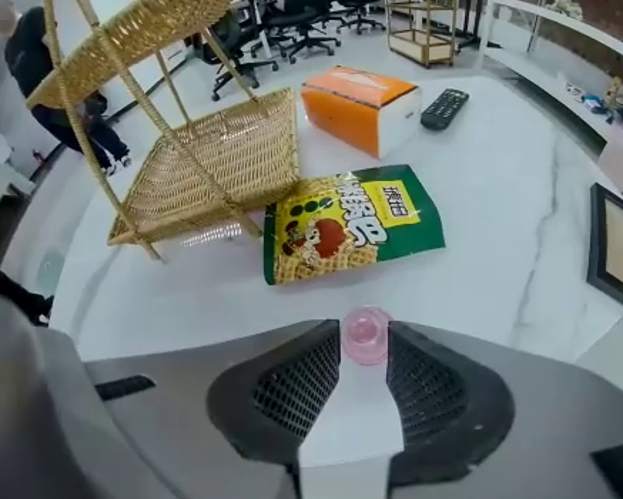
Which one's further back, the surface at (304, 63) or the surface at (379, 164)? surface at (304, 63)
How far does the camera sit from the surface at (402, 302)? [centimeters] 16.9
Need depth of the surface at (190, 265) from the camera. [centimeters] 25.1
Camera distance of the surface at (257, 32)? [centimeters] 132.7
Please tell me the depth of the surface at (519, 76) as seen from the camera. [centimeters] 87.3
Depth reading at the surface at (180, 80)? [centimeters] 269.2
